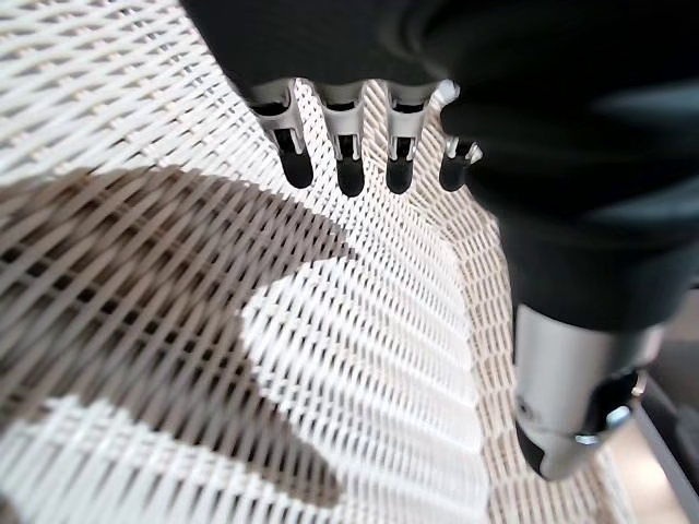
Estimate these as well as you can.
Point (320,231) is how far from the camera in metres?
~0.201 meters.
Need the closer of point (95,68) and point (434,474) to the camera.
Point (95,68).
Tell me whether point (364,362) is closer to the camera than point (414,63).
No.
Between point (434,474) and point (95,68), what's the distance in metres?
~0.246 meters.
